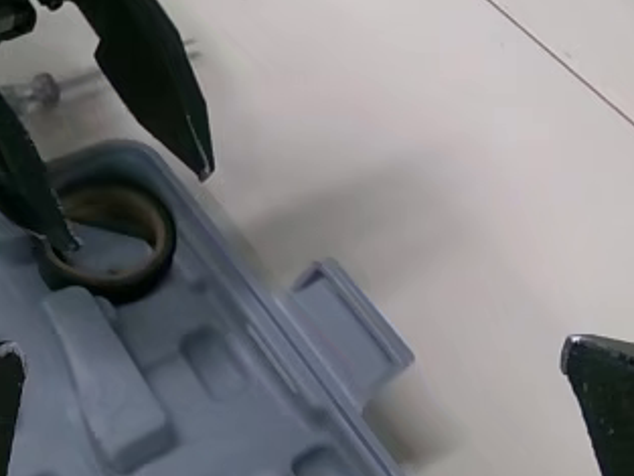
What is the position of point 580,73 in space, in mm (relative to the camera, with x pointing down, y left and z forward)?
(-66, -107, 342)

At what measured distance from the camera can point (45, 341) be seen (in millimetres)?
220

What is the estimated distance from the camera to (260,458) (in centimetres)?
20.3

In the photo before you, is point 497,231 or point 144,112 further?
point 497,231

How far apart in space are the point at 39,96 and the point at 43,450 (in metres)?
0.14

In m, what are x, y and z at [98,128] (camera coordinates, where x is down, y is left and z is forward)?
(-0.039, 0.078, 0.279)

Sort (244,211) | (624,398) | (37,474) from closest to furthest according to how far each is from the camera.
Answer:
(624,398), (37,474), (244,211)

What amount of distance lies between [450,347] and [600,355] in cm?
14.8

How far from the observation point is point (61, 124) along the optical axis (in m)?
0.28

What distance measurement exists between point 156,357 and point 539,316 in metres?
0.12

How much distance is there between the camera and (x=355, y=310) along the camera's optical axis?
0.22 metres

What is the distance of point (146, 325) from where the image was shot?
22.7 centimetres

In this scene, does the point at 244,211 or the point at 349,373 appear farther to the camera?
the point at 244,211

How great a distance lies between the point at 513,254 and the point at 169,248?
11.5cm

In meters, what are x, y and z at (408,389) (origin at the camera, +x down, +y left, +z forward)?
(0.044, -0.026, 0.230)

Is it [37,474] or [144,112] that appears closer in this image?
[37,474]

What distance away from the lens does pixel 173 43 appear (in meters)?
0.22

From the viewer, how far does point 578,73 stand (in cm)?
34.1

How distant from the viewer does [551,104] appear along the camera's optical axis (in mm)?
327

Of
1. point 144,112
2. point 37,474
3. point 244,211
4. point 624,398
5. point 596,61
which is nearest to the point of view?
point 624,398

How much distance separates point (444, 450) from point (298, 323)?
0.05 meters

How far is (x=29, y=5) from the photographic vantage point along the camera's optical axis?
0.22m
